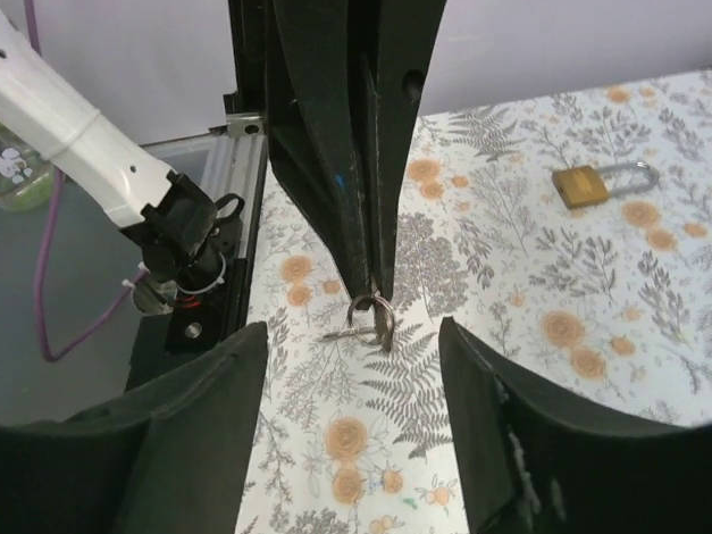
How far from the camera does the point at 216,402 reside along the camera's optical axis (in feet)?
0.317

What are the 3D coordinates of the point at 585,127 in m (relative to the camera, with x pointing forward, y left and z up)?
(0.601, -0.311, 0.188)

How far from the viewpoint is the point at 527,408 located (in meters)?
0.077

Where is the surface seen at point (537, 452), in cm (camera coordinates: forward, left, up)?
(7.0, -2.9, -2.9)

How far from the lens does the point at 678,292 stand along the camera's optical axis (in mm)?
439

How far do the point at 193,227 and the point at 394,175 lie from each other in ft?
1.159

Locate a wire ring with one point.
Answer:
(374,317)

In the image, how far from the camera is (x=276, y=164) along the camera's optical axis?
19.0cm

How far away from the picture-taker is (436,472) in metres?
0.383

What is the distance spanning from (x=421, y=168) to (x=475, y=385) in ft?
1.749

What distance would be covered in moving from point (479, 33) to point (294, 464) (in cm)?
60.3

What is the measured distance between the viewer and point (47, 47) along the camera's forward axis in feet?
2.073

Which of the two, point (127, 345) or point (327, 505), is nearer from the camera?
point (327, 505)

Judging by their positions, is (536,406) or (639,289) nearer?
(536,406)

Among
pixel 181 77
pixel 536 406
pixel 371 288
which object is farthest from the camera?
pixel 181 77

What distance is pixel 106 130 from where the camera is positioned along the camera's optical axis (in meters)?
0.387

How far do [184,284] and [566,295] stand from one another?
1.382 feet

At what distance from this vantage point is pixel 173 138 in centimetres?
76.0
